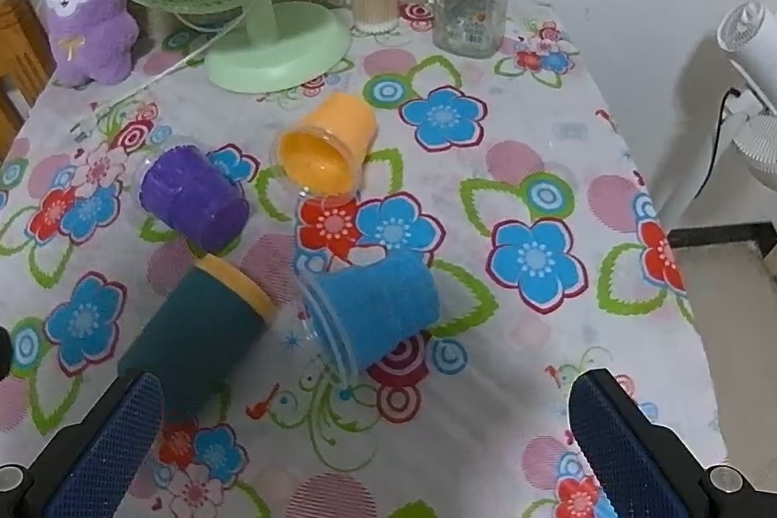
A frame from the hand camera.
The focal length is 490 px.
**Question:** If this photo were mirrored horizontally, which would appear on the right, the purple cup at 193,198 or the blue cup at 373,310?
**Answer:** the purple cup

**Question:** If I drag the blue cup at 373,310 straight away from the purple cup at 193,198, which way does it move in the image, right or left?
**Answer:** right

